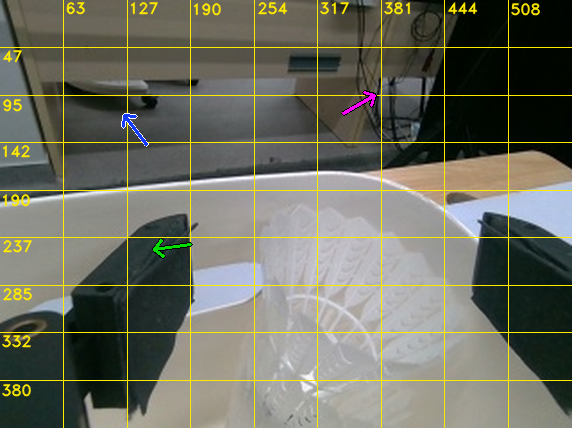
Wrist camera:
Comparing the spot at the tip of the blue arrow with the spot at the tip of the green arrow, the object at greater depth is the spot at the tip of the blue arrow.
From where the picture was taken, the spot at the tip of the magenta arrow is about 1.63 m away.
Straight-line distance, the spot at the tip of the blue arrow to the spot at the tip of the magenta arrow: 1.06 m.
